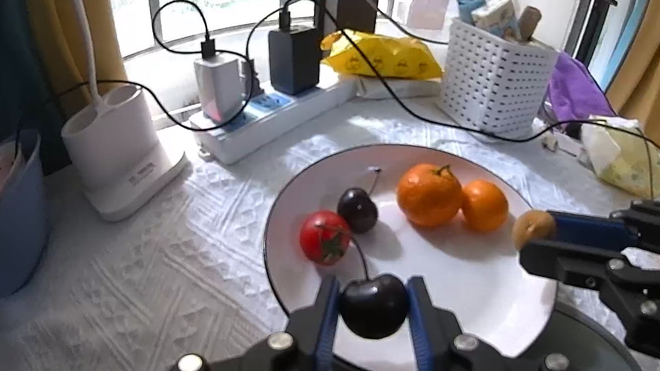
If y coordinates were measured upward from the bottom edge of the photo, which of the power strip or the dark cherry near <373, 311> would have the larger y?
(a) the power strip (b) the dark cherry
(a) the power strip
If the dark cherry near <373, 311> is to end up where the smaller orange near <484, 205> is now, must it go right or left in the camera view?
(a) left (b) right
(b) right
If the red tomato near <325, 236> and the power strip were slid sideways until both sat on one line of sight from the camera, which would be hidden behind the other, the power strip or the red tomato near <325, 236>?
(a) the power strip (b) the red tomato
(a) the power strip
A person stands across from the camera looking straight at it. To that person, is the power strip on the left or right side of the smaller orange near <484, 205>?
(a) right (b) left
(a) right
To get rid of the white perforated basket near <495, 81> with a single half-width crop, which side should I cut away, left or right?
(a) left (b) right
(b) right
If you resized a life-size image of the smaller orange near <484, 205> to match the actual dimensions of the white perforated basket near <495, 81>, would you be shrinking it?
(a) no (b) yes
(a) no
